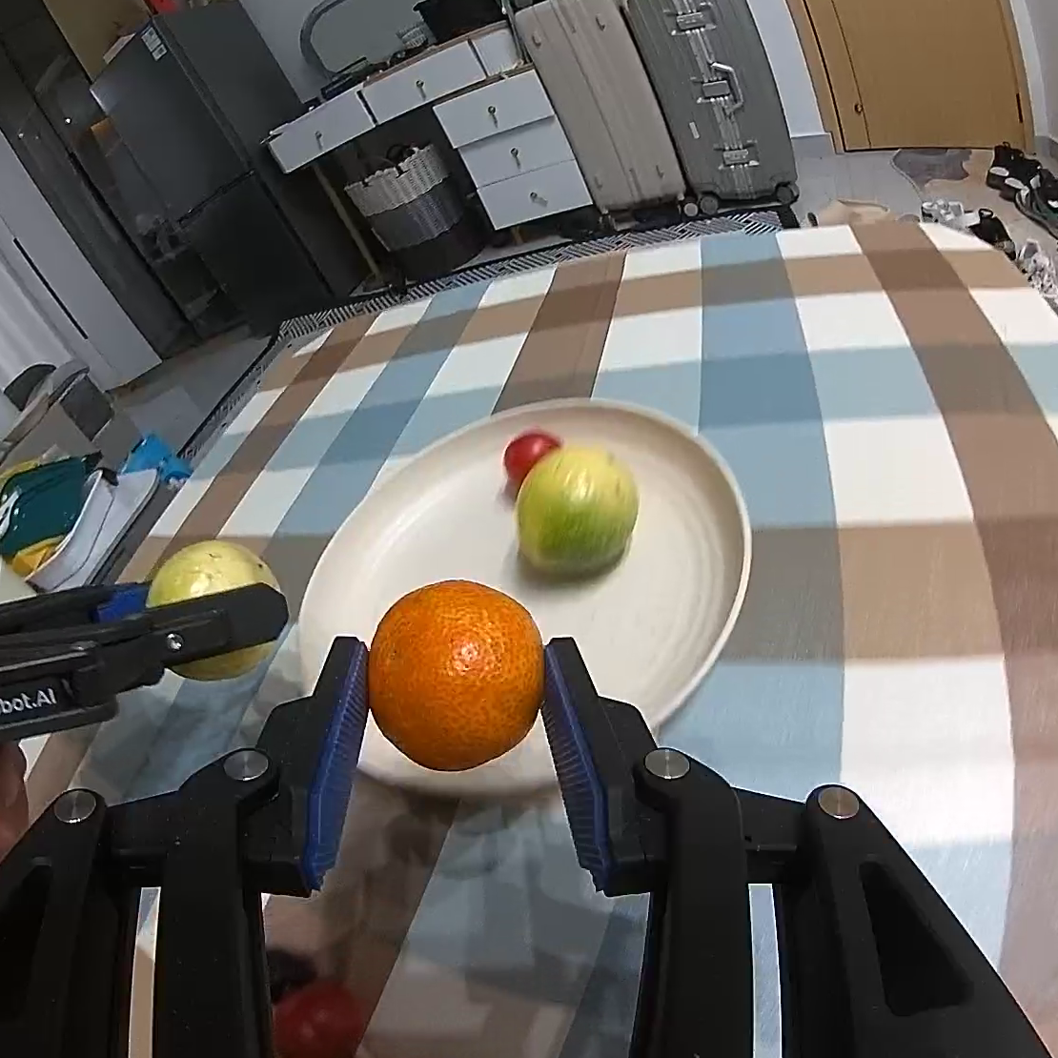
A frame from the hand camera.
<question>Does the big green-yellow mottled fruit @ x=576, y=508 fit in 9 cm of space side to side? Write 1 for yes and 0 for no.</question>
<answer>1</answer>
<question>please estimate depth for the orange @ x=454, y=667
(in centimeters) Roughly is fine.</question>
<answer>11 cm</answer>
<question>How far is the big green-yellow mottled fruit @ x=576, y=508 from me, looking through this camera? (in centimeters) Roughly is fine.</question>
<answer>21 cm</answer>
